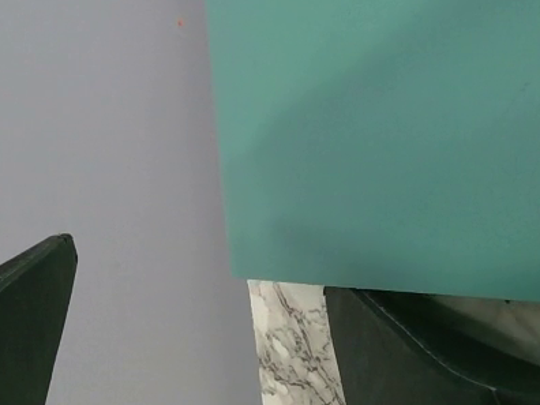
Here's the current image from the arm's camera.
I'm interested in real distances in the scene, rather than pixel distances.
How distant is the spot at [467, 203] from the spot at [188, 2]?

approx. 24.7 cm

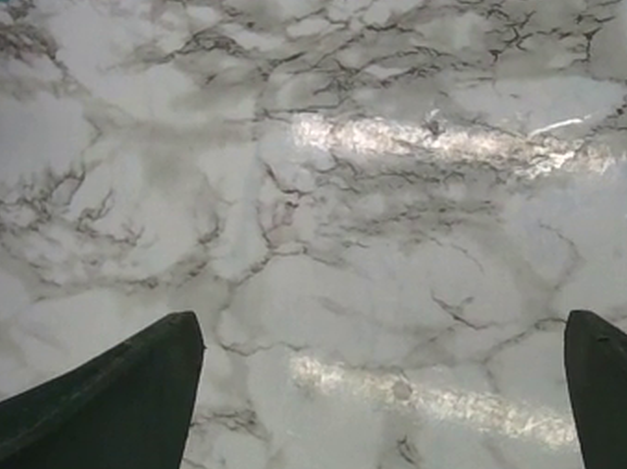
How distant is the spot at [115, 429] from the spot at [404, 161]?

approx. 24.6 cm

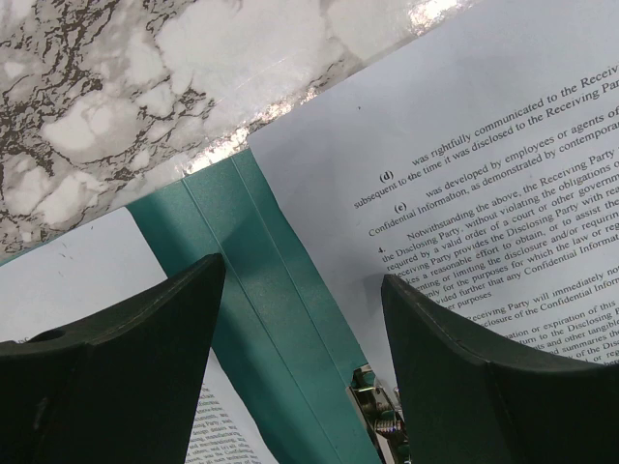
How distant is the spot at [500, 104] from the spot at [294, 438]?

approx. 17.3 cm

